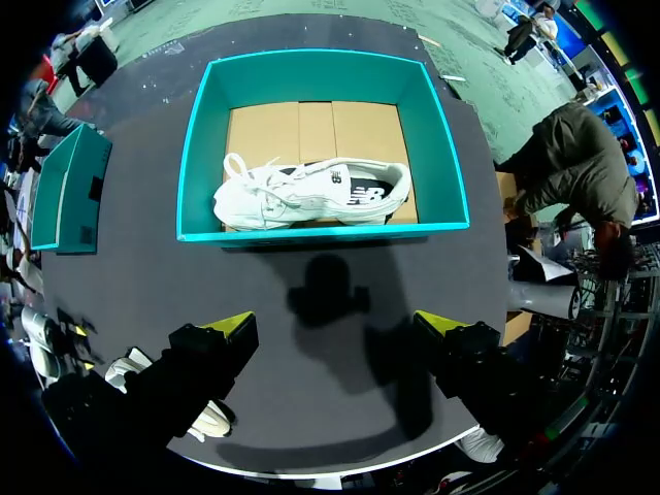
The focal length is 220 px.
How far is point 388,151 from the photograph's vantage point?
390mm

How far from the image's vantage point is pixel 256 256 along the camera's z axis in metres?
0.35

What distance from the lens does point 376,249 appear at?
375 millimetres

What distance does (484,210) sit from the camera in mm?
417

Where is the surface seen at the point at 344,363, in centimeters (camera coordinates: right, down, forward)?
(1.9, 22.8, 35.0)

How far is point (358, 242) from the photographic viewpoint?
37.2 centimetres

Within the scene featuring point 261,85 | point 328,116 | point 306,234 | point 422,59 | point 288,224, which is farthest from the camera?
point 422,59

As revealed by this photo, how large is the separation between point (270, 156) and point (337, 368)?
40.4 centimetres

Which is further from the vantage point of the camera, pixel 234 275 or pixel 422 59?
pixel 422 59

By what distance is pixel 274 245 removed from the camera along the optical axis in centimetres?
35.5

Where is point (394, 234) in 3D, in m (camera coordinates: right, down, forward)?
(0.077, -0.004, 0.274)

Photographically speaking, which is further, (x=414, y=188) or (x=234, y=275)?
(x=414, y=188)

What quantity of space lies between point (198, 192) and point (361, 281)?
0.960 ft

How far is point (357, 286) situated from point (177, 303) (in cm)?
33.9

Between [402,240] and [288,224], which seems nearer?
[288,224]

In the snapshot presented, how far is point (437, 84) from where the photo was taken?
1.36 m

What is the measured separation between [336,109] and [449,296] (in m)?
0.44

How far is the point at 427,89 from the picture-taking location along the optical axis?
28.0 cm

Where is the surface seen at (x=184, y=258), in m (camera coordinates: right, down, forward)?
(-0.276, 0.038, 0.332)

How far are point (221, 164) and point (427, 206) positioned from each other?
0.37m

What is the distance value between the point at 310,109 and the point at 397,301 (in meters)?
0.40

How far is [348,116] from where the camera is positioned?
38.7 cm

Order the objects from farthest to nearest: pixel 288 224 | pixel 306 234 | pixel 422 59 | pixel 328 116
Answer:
pixel 422 59, pixel 328 116, pixel 288 224, pixel 306 234
